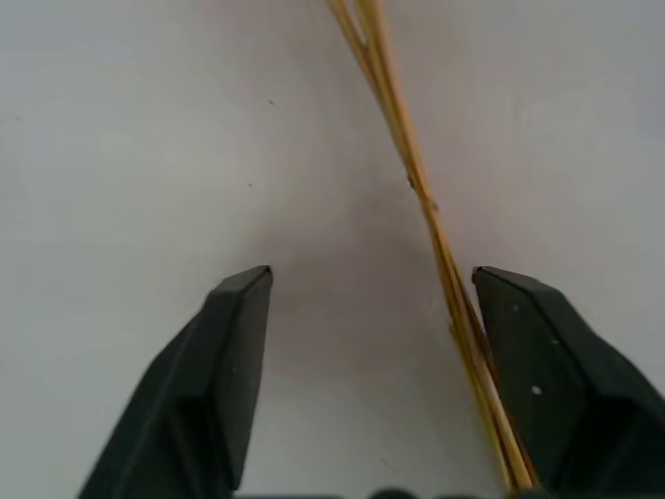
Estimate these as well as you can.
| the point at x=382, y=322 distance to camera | 11.2 centimetres |
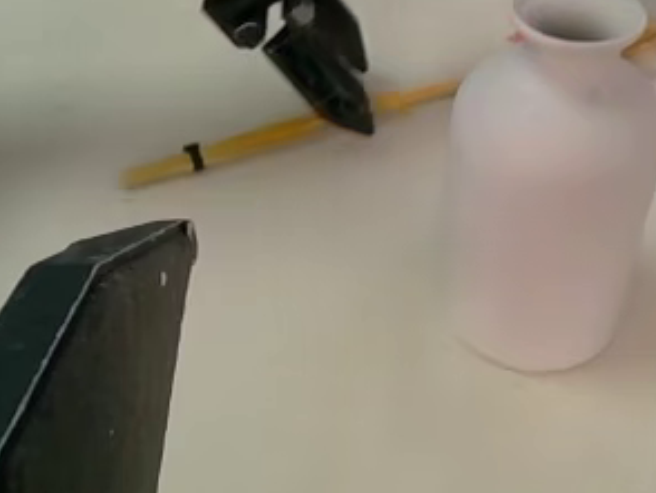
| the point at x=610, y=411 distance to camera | 34.0 centimetres |
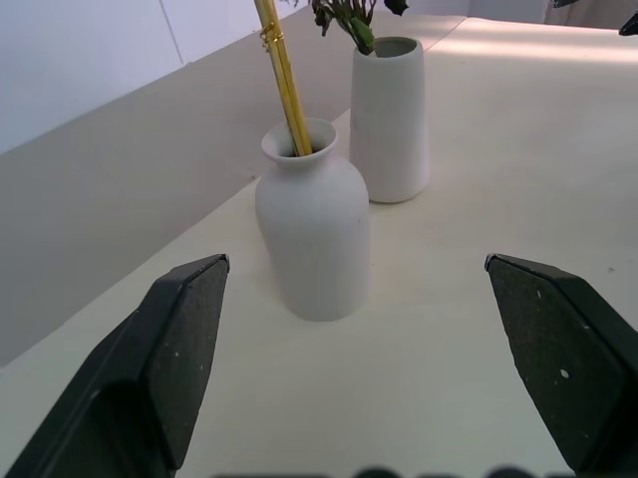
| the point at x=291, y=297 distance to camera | 28.7 centimetres |
